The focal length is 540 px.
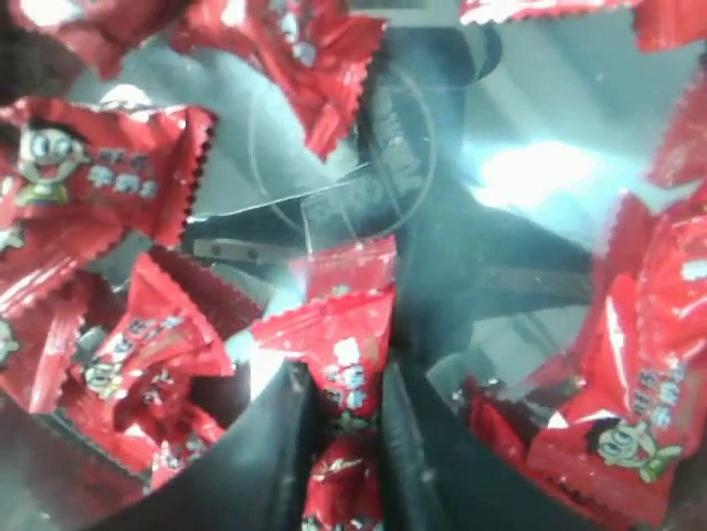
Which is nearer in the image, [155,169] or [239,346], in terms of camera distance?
[155,169]

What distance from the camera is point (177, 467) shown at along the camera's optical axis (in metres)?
0.12

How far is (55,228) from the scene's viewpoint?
4.13 inches

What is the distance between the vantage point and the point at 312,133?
3.85 inches

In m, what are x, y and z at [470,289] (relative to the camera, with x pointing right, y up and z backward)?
(0.026, -0.010, -0.118)

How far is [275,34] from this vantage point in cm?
9.1

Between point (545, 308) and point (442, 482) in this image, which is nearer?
point (442, 482)

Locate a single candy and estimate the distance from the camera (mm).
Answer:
[351,377], 99 mm

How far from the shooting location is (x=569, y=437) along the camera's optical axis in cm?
11.3

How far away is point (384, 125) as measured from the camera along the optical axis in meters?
0.11

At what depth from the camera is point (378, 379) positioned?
10.0cm

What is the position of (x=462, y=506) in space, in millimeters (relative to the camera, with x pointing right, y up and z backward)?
(13, -30, -63)

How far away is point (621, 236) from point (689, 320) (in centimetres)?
2.0

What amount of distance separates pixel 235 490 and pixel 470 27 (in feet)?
0.28

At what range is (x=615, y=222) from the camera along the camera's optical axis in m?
0.11

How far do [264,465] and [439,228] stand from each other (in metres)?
0.06

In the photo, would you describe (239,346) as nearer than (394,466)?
No

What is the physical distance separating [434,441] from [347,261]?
3.9 centimetres
